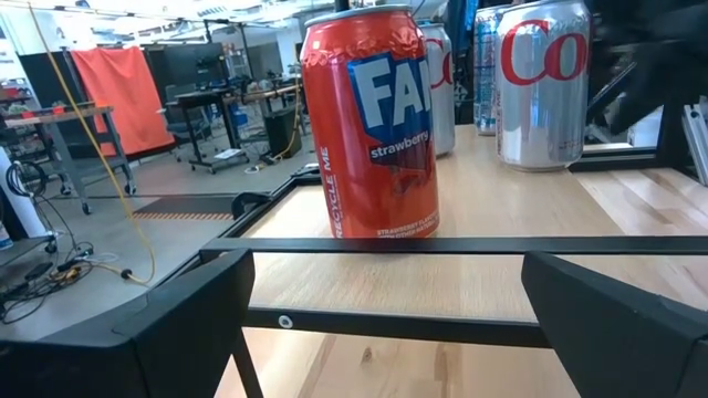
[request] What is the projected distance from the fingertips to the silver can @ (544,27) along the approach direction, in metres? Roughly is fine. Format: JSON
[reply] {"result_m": 0.18}
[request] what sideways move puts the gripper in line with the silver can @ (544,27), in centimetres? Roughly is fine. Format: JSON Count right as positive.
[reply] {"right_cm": 12}
